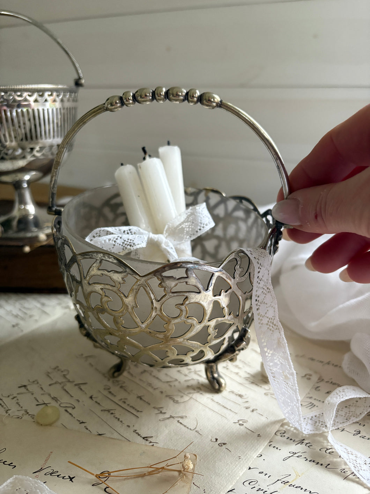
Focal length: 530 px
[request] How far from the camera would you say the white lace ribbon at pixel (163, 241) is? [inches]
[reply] 10.5 inches.
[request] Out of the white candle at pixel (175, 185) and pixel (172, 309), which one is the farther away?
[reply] The white candle at pixel (175, 185).
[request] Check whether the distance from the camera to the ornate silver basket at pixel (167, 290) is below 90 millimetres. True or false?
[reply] False.
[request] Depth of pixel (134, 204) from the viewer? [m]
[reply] 0.299 metres.
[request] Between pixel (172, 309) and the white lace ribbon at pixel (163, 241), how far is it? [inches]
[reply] 1.7 inches.
